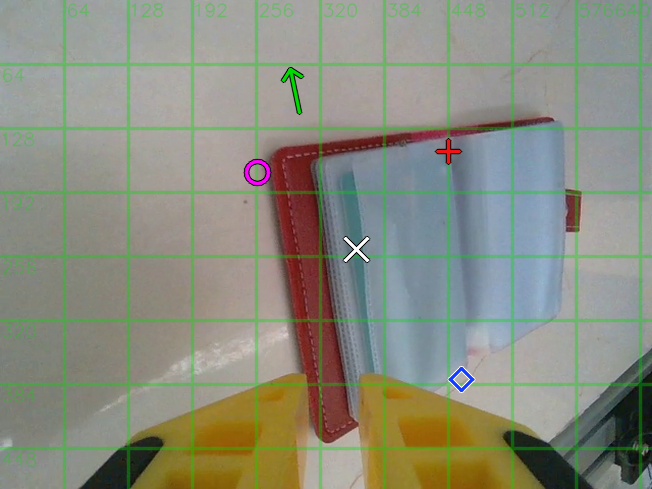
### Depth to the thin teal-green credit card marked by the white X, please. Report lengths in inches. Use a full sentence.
The thin teal-green credit card marked by the white X has a depth from the camera of 5.2 inches.

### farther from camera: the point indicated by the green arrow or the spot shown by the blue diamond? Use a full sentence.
As for the point indicated by the green arrow and the spot shown by the blue diamond, the farther away is the spot shown by the blue diamond.

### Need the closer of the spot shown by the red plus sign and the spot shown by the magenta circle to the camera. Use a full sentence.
Comparing how far the spot shown by the red plus sign and the spot shown by the magenta circle are from the camera, the nearer is the spot shown by the magenta circle.

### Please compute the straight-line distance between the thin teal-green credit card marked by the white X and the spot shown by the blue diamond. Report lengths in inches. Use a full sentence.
The 3D distance between the thin teal-green credit card marked by the white X and the spot shown by the blue diamond comes to 4.1 inches.

